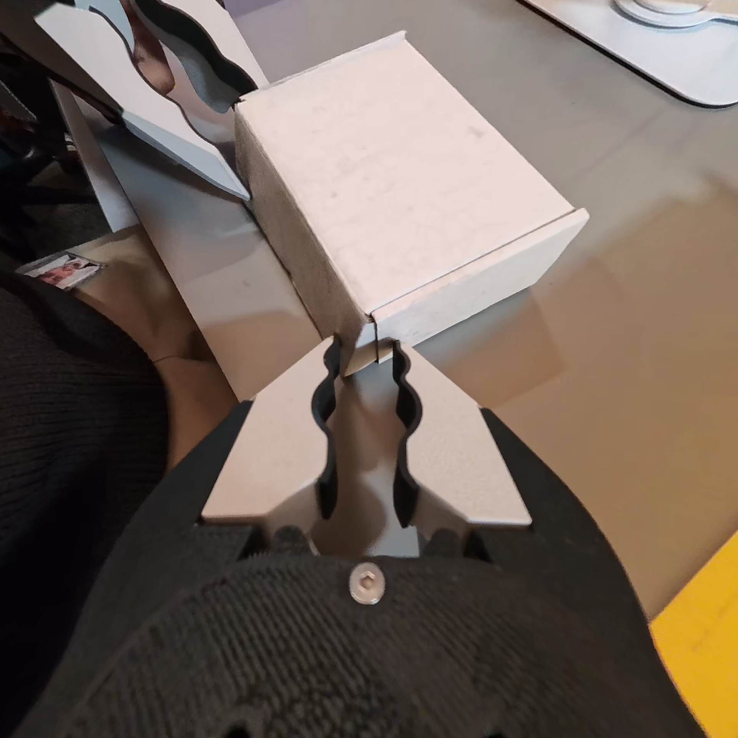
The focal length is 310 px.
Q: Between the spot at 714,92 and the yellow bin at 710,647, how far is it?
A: 350mm.
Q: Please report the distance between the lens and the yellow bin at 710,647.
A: 104mm.
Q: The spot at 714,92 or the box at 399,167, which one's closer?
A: The box at 399,167.
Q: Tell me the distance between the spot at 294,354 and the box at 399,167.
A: 107mm.
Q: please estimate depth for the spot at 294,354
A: 176mm.
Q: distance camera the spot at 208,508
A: 65mm.
